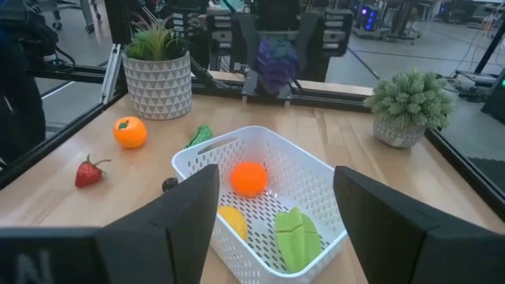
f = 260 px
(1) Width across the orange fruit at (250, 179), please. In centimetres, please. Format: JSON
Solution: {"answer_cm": 5}
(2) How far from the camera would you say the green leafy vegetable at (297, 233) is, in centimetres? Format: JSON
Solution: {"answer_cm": 28}
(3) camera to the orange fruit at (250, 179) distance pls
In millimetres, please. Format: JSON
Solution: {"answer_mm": 358}
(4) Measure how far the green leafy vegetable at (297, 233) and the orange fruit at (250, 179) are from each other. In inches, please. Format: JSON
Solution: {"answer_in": 4}
